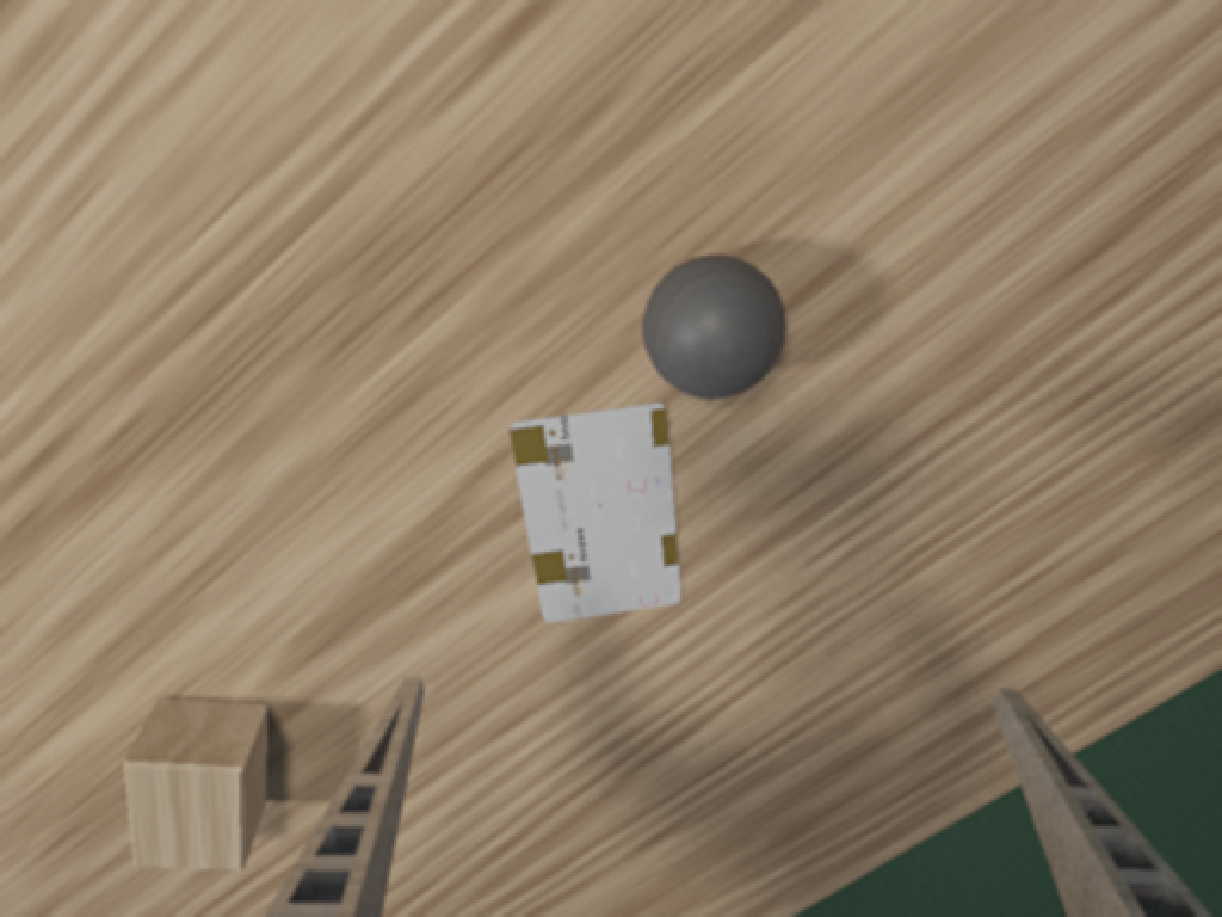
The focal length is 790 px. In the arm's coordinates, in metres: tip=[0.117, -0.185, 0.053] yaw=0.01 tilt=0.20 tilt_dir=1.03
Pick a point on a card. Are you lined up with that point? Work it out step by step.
Card: pixel (600, 509)
Going straight down, the gripper lands at: (617, 382)
Error right in the image ≈ -0.005 m
Error up in the image ≈ -0.049 m
Image right, in the arm's axes = (cos(yaw), sin(yaw)) = (cos(0.01), sin(0.01)) = (1.000, 0.010)
Image up, in the arm's axes = (-sin(yaw), cos(yaw)) = (-0.010, 1.000)
Move = error right × image right + error up × image up = -0.005 × (1.000, 0.010) + (-0.049) × (-0.010, 1.000) = (-0.005, -0.049) m
Goal = tip + move = (0.117, -0.185) + (-0.005, -0.049) = (0.112, -0.234) m
Distance to move = √((-0.005)² + (-0.049)²) = 0.049 m
Lined up (within 0.02 m)? 0.049 ≥ 0.02, so no
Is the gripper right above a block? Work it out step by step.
Block: pixel (196, 784)
Going straight down, the gripper lands at: (617, 382)
Error right in the image ≈ -0.151 m
Error up in the image ≈ -0.138 m
Image right, in the arm's axes = (cos(yaw), sin(yaw)) = (cos(0.01), sin(0.01)) = (1.000, 0.010)
Image up, in the arm's axes = (-sin(yaw), cos(yaw)) = (-0.010, 1.000)
Move = error right × image right + error up × image up = -0.151 × (1.000, 0.010) + (-0.138) × (-0.010, 1.000) = (-0.150, -0.140) m
Goal = tip + move = (0.117, -0.185) + (-0.150, -0.140) = (-0.033, -0.325) m
Distance to move = √((-0.150)² + (-0.140)²) = 0.205 m
Lined up (within 0.02 m)? 0.205 ≥ 0.02, so no
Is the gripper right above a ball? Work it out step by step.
Ball: pixel (714, 325)
Going straight down, the gripper lands at: (617, 382)
Error right in the image ≈ 0.021 m
Error up in the image ≈ 0.033 m
Image right, in the arm's axes = (cos(yaw), sin(yaw)) = (cos(0.01), sin(0.01)) = (1.000, 0.010)
Image up, in the arm's axes = (-sin(yaw), cos(yaw)) = (-0.010, 1.000)
Move = error right × image right + error up × image up = 0.021 × (1.000, 0.010) + 0.033 × (-0.010, 1.000) = (0.021, 0.033) m
Goal = tip + move = (0.117, -0.185) + (0.021, 0.033) = (0.138, -0.152) m
Distance to move = √(0.021² + 0.033²) = 0.039 m
Lined up (within 0.02 m)? 0.039 ≥ 0.02, so no
